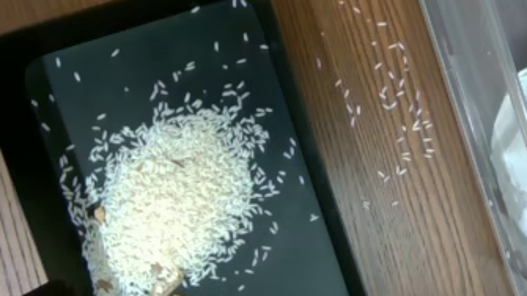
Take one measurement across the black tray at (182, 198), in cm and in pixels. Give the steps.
True span ≈ 19.2 cm
Opposite edges: (39, 245), (318, 154)
Span in the image = √((318 − 39)² + (245 − 154)²) = 293 px
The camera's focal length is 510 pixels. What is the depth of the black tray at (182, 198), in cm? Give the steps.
Distance from the camera = focal length × true span ÷ span in the image = 510 × 19.2 ÷ 293 = 33.4 cm
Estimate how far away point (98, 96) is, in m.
0.351
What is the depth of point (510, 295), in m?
0.391
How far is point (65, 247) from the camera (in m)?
0.345
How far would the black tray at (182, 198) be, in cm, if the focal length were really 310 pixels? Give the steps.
Distance from the camera = focal length × true span ÷ span in the image = 310 × 19.2 ÷ 293 = 20.3 cm
